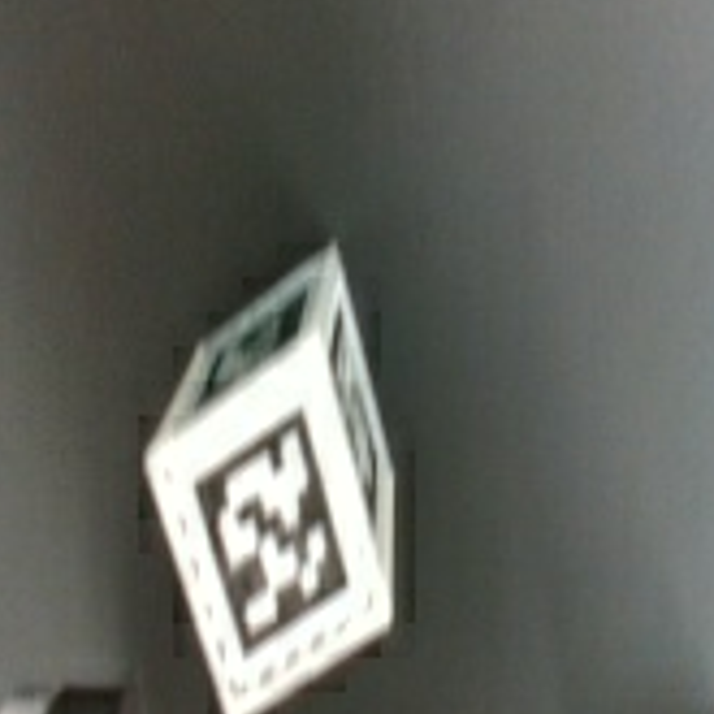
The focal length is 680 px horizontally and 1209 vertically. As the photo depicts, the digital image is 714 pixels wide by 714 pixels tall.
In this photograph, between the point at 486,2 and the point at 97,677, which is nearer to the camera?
the point at 486,2

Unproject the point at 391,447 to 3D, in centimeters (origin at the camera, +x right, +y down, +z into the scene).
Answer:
(0.7, 1.1, 14.1)

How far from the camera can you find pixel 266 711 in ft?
0.506

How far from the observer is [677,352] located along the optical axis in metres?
0.134

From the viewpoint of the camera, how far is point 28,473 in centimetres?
14.6

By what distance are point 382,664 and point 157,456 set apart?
0.204ft

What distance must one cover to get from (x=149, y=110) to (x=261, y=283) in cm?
2.7

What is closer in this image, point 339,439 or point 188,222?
point 339,439

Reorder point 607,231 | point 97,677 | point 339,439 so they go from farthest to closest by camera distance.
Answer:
point 97,677 > point 607,231 > point 339,439

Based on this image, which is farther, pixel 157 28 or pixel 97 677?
pixel 97 677

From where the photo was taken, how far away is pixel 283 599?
0.114 m

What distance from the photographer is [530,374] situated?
136 mm

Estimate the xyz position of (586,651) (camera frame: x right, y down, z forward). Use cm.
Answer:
(5.0, 3.6, 14.8)

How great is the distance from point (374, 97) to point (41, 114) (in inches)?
2.46

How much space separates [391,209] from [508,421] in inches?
1.36

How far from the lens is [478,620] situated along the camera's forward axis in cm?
14.7

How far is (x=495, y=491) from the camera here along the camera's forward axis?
0.465ft

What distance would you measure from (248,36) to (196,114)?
1.3 centimetres

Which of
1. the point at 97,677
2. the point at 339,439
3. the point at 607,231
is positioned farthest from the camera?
the point at 97,677

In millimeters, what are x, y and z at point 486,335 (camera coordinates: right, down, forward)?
(26, -2, 135)

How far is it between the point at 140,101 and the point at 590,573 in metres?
0.106

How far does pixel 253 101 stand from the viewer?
0.424 ft

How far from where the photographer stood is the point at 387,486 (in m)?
0.136
